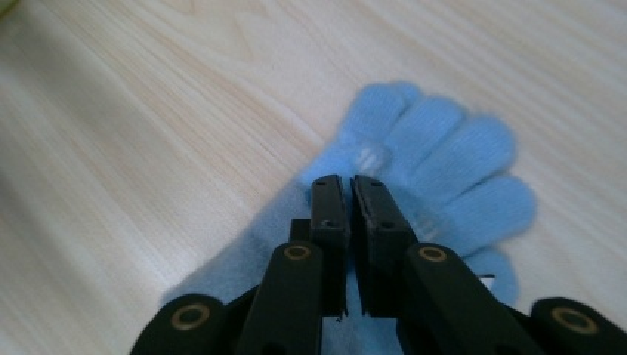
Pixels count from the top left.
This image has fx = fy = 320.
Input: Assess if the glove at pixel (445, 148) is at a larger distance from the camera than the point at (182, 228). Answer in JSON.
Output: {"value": false}
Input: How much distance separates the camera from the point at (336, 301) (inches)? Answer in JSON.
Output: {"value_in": 2.8}
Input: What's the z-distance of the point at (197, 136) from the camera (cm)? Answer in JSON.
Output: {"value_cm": 14.5}
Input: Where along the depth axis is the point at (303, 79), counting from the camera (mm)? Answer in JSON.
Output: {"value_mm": 144}
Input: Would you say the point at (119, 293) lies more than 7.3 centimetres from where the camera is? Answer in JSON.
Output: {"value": true}
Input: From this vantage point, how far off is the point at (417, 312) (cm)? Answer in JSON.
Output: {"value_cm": 6.1}
